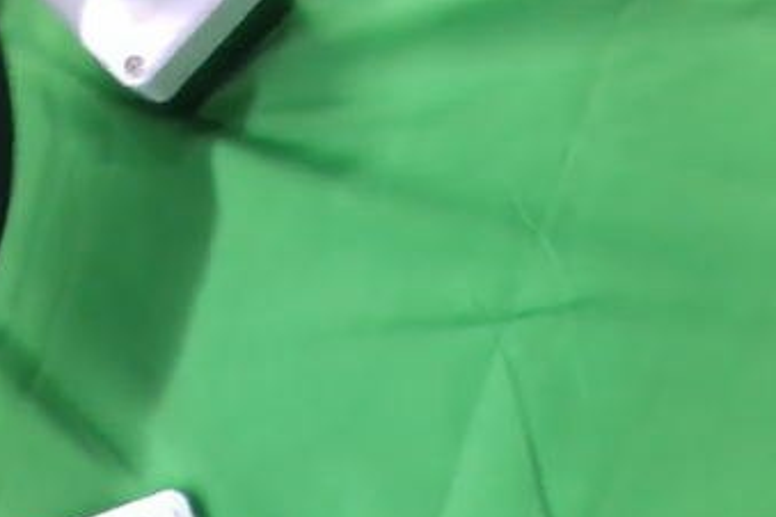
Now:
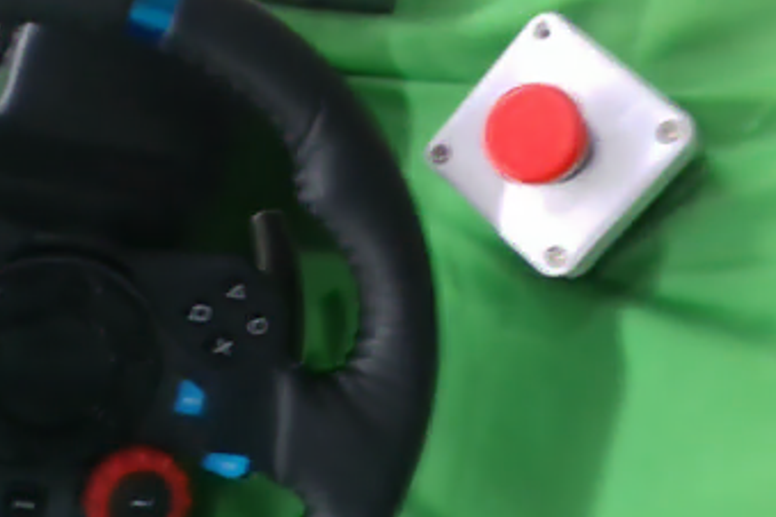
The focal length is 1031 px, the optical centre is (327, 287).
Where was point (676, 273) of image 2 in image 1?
[266, 112]
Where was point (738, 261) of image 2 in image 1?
[319, 101]
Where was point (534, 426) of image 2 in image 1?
[128, 262]
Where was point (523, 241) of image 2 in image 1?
[103, 50]
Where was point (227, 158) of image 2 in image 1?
out of view
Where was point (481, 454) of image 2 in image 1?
[75, 291]
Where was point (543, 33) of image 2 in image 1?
out of view
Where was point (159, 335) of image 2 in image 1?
out of view
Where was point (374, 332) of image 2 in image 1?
out of view
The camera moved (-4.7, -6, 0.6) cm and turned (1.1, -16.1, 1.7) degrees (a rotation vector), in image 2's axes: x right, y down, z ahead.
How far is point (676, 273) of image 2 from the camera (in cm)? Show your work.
In image 1: (266, 112)
Lens distortion: small
Without the rotation = (266, 112) rotated by (-1.1, 16.1, -1.7) degrees = (554, 126)
Shift in y = 126 - 273 = -147 px
Pixels from centre = 126 - 287 = -161 px
Depth = (focal length × move down - pixels from centre × move ahead) / shift = (1031 × (-6) - (-161) × 0.6) / (-147) = (-6186 - (-96.6)) / (-147) = -6089.4 / (-147) = 41.4 cm
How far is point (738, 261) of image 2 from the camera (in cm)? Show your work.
In image 1: (319, 101)
Lens distortion: small
Without the rotation = (319, 101) rotated by (-1.1, 16.1, -1.7) degrees = (610, 111)
Shift in y = 111 - 261 = -150 px
Pixels from centre = 111 - 287 = -176 px
Depth = (focal length × move down - pixels from centre × move ahead) / shift = (1031 × (-6) - (-176) × 0.6) / (-150) = (-6186 - (-105.6)) / (-150) = -6080.4 / (-150) = 40.5 cm
